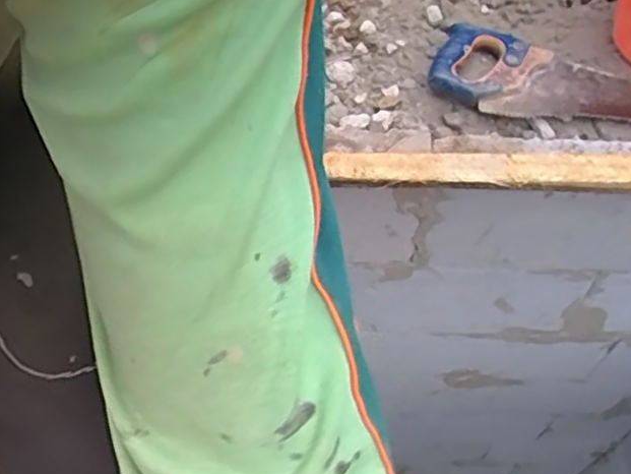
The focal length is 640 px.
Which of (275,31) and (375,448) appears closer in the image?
(275,31)

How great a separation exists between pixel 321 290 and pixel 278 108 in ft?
0.227

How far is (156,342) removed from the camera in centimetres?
21.3

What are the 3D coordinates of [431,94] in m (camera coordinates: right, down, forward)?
(0.148, -0.182, 0.798)

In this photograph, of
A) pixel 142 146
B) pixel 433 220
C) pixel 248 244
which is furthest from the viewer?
pixel 433 220

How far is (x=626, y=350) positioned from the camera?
3.608ft

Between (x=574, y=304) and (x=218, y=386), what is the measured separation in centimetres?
86.6

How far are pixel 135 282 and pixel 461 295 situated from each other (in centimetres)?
81.5

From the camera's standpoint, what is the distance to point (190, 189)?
19.6 centimetres

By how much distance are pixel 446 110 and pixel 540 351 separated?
524 millimetres

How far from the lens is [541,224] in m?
0.813

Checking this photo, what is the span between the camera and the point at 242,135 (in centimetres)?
19.7

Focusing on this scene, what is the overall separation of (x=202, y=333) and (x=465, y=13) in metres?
0.776

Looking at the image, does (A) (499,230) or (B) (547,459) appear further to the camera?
(B) (547,459)

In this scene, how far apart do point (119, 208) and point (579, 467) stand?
5.979ft

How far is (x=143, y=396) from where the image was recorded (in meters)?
0.229

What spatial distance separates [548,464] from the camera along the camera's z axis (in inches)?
67.16

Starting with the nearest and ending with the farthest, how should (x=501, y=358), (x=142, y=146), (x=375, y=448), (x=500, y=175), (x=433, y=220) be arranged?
(x=142, y=146)
(x=375, y=448)
(x=500, y=175)
(x=433, y=220)
(x=501, y=358)

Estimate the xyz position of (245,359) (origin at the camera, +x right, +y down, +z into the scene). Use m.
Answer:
(-0.023, 0.040, 0.217)

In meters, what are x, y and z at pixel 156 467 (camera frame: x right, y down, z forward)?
(-0.054, 0.079, 0.233)

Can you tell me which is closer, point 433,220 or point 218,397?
point 218,397

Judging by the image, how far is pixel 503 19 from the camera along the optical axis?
864mm

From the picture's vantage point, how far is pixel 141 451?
0.235m
